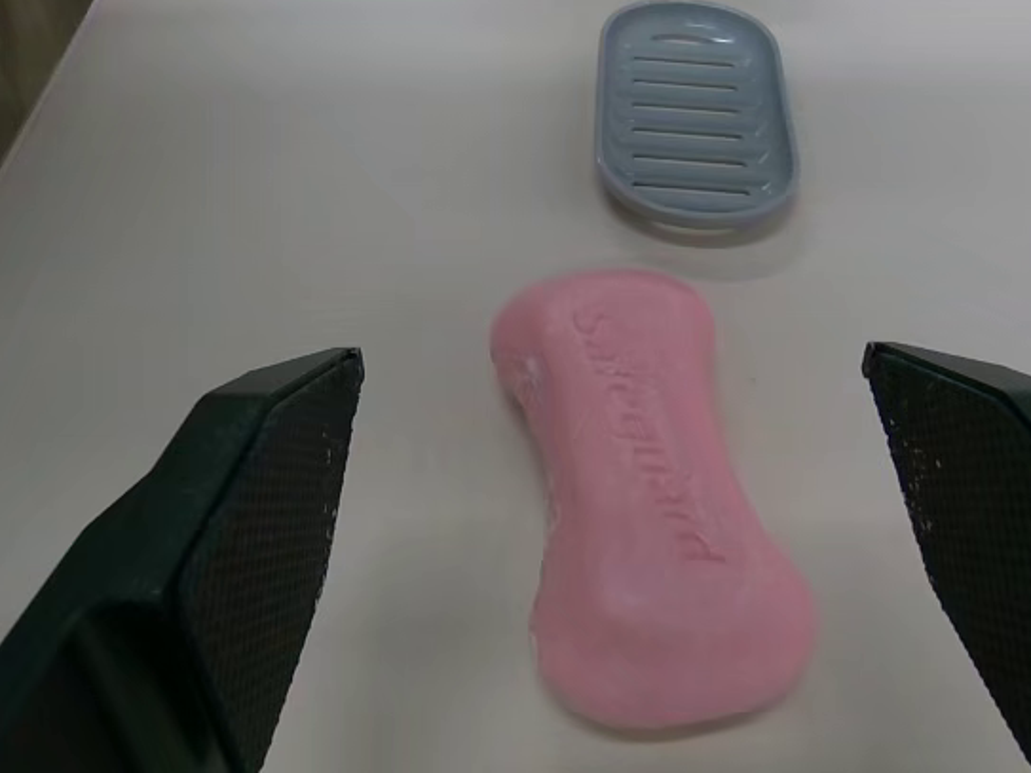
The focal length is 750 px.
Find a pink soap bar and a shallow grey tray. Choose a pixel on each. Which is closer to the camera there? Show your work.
Pink soap bar: pixel (676, 620), depth ≈ 11.7 cm
Shallow grey tray: pixel (697, 150), depth ≈ 20.7 cm
Depths: 11.7 < 20.7
Closer to the camera: pink soap bar
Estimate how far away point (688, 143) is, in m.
0.21
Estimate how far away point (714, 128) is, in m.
0.21
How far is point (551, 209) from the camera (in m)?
0.20
